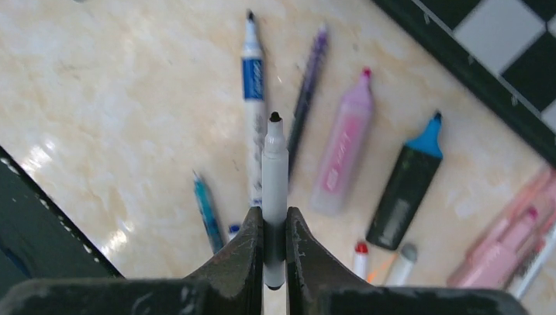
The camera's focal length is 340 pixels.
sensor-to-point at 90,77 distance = 260 mm.
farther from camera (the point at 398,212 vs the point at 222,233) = The point at 222,233.
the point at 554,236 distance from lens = 212 mm.
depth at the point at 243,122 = 245 mm.
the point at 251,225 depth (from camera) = 117 mm.
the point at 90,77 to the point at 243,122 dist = 125 mm.
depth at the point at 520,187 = 219 mm.
